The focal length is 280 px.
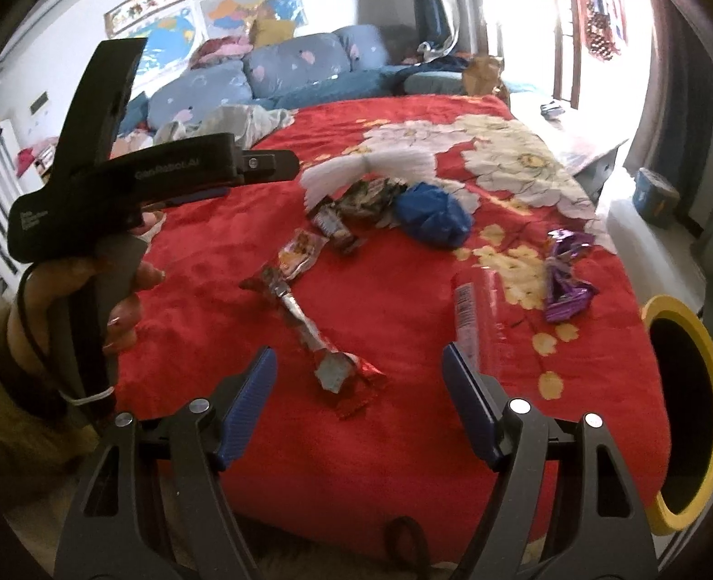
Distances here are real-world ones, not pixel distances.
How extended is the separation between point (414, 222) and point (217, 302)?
6.70 inches

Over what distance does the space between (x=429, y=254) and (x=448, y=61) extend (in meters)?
2.36

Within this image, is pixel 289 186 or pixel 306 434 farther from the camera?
pixel 289 186

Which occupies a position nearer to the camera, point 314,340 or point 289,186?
point 314,340

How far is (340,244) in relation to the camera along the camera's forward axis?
0.22 meters

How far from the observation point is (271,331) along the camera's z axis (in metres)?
0.18

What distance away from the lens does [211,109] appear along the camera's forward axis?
1.75 metres

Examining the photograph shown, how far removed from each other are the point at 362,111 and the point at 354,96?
152.6 centimetres

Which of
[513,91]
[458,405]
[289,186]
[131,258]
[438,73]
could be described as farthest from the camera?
[438,73]

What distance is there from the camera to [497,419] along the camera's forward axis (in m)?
0.07

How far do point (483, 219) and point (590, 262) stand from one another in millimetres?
104

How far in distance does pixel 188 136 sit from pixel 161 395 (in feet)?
1.55

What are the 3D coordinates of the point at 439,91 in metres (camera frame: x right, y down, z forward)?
(0.544, -1.282, 1.437)

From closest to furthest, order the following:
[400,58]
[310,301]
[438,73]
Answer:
[310,301] < [438,73] < [400,58]

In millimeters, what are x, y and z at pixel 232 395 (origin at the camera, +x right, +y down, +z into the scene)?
(-39, 34, 79)

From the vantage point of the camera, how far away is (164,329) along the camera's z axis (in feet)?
0.66

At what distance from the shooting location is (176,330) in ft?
0.65

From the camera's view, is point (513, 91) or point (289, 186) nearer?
point (289, 186)

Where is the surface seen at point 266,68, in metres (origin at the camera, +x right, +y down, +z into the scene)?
(-0.774, -1.901, 1.779)

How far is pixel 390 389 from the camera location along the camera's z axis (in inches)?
5.72

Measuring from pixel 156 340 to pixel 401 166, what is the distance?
0.28m

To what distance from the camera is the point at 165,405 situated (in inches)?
6.05

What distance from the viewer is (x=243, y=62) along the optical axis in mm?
1710
